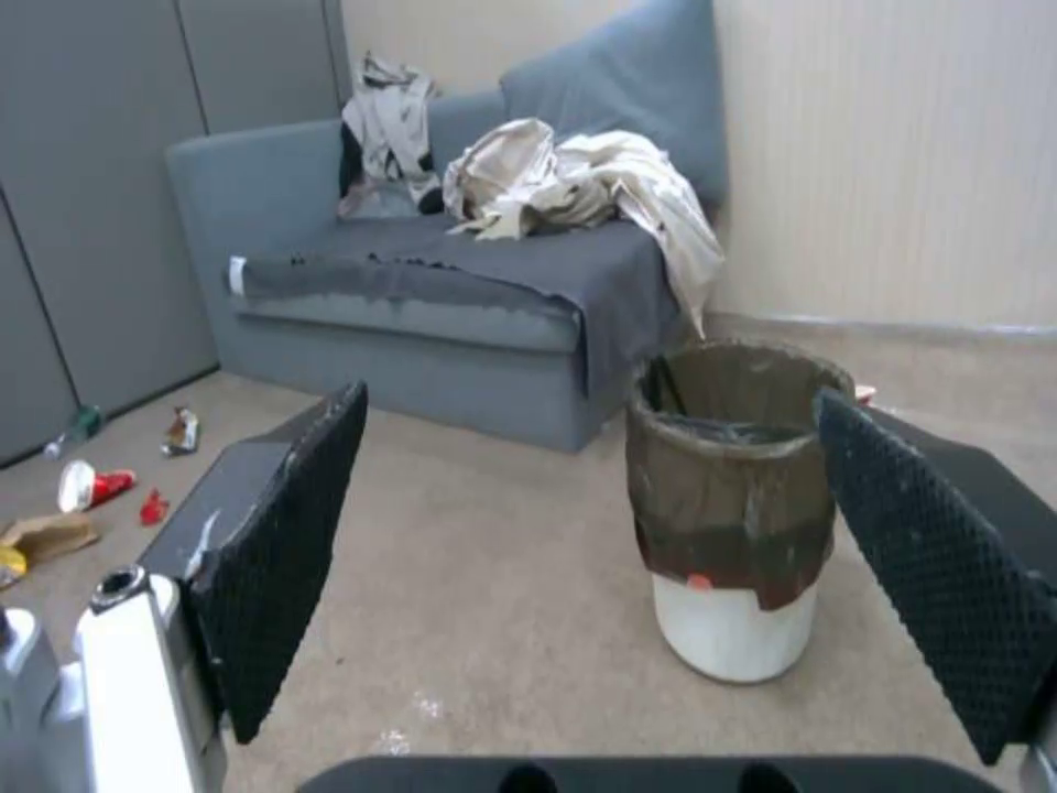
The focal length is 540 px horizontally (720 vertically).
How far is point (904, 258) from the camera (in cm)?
134.7
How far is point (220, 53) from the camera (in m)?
1.755
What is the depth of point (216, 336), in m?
1.768
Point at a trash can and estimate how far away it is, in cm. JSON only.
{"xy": [728, 491], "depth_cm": 54.1}
